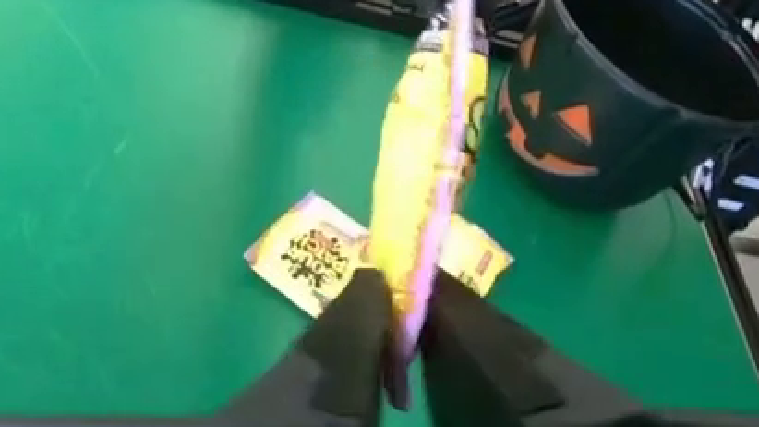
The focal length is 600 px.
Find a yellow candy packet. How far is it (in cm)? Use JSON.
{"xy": [307, 254], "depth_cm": 38.3}
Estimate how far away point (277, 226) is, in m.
0.389
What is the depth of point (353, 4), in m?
0.527
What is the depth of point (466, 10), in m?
0.103
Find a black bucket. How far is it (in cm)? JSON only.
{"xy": [608, 150], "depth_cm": 39.9}
